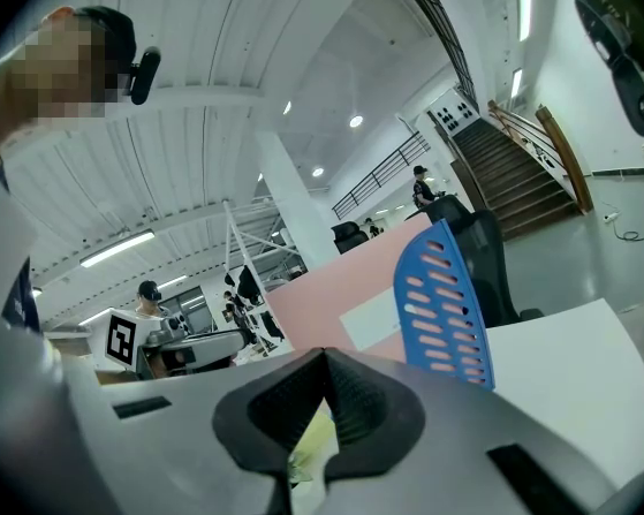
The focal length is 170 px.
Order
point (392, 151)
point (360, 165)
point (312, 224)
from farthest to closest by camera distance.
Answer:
1. point (360, 165)
2. point (392, 151)
3. point (312, 224)

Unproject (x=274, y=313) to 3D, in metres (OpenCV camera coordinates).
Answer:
(-0.060, 0.072, 0.211)

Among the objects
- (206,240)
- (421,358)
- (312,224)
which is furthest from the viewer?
(206,240)

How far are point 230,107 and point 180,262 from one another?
3761 millimetres

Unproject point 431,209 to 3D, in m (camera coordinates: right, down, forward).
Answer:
(0.503, -0.223, 0.700)

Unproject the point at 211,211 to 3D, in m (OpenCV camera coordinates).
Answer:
(-1.767, -0.729, 2.471)

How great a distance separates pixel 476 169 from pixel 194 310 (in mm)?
7989

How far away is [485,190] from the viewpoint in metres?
2.275

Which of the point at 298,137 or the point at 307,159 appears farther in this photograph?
the point at 307,159

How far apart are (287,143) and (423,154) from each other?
4.436 metres

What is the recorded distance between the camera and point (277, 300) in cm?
21.1

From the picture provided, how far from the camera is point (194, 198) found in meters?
2.165

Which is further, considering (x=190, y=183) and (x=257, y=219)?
(x=190, y=183)

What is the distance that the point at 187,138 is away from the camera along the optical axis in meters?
1.309

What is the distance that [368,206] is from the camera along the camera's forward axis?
21.676 feet

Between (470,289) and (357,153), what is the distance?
750.2cm

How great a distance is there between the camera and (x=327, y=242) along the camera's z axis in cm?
149.4

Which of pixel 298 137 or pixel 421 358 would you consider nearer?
pixel 421 358

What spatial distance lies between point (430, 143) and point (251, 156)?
2545 mm

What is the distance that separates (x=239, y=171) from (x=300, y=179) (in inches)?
46.19

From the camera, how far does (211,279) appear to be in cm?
458.4

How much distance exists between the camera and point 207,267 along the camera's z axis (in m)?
4.459

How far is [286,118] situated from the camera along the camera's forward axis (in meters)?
3.751
